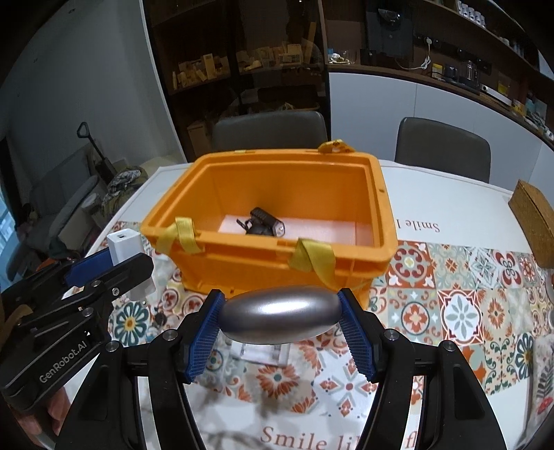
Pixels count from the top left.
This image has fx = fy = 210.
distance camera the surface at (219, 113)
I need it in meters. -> 1.10 m
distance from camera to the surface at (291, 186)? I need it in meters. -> 0.34 m
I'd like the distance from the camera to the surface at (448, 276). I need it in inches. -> 11 in
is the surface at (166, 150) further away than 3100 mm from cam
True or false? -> false
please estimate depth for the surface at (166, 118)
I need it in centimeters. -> 126 cm
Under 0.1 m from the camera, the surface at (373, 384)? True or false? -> false
